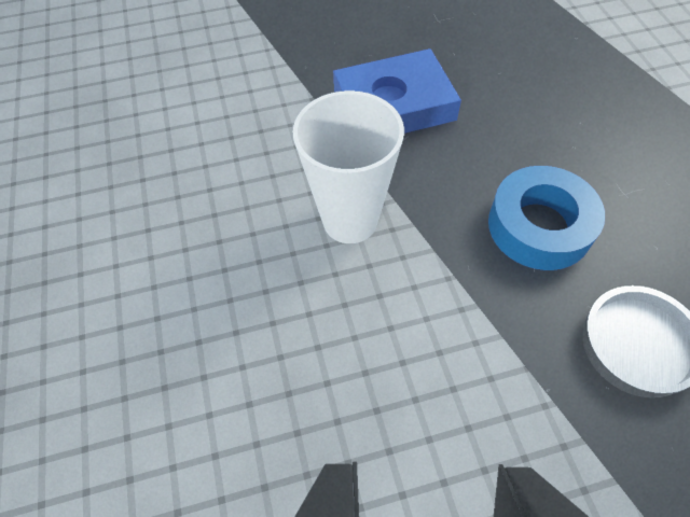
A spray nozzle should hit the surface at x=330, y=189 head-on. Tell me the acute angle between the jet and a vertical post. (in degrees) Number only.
82
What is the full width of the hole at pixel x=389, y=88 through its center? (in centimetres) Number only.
2.3
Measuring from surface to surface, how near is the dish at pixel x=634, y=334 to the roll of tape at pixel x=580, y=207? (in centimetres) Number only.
2.5
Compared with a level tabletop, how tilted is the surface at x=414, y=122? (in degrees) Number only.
90
